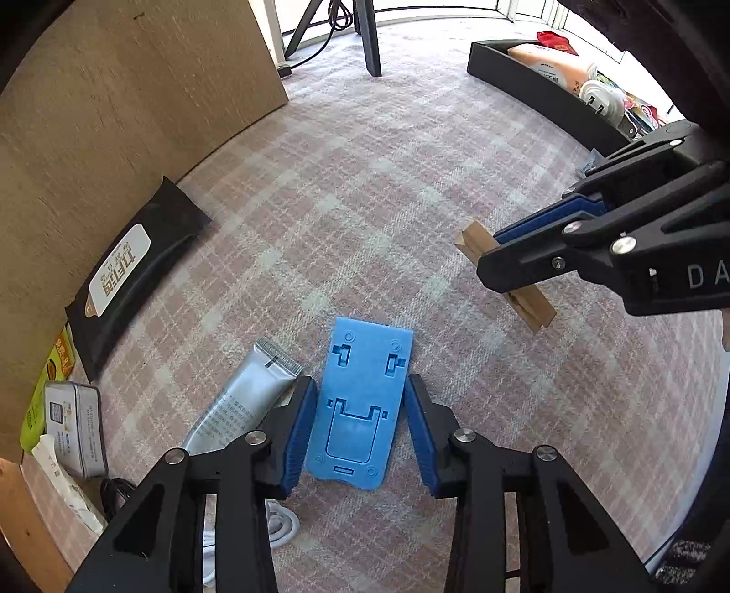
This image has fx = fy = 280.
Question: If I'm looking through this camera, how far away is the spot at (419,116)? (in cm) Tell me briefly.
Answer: 17.0 centimeters, roughly.

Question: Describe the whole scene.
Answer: A robot gripper is positioned around a flat blue plastic item on a plaid cloth, with a silver tube and a black packet to the left. Another black gripper on the right holds a small brown object. A dark tray of assorted items sits in the background near a window.

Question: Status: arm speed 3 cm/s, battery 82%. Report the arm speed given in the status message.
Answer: 3 cm/s

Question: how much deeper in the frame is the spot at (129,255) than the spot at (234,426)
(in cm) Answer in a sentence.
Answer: It's 2.2 centimeters farther away.

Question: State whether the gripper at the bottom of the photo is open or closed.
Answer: It is open.

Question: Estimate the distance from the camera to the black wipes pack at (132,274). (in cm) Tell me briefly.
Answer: Maybe 12.4 centimeters.

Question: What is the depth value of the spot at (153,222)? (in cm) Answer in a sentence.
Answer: That's 13.4 centimeters.

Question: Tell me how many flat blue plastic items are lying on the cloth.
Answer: There is one flat blue plastic item on the cloth.

